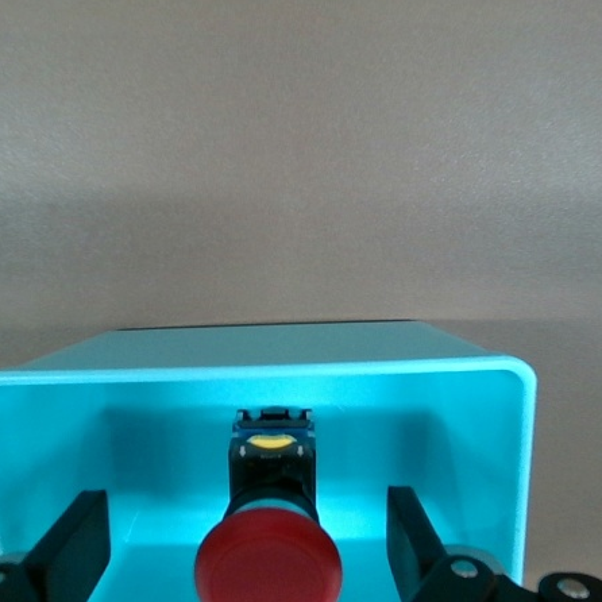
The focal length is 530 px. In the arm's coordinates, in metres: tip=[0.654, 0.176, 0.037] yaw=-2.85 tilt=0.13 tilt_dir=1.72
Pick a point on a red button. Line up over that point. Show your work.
Red button: at (267, 572)
Going straight down, the gripper lands at: (249, 504)
Error right in the picture ≈ 0.007 m
Error up in the picture ≈ 0.003 m
Picture right, in the arm's axes = (cos(yaw), sin(yaw)) = (cos(-2.85), sin(-2.85)) = (-0.958, -0.287)
Picture up, in the arm's axes = (-sin(yaw), cos(yaw)) = (0.287, -0.958)
Move = error right * picture right + error up * picture up = 0.007 * (-0.958, -0.287) + 0.003 * (0.287, -0.958) = (-0.006, -0.005) m
Target = tip + move = (0.654, 0.176) + (-0.006, -0.005) = (0.648, 0.171) m
Distance to move = sqrt((-0.006)^2 + (-0.005)^2) = 0.008 m
Lined up to begin with (within 0.02 m)? 0.008 < 0.02, so yes
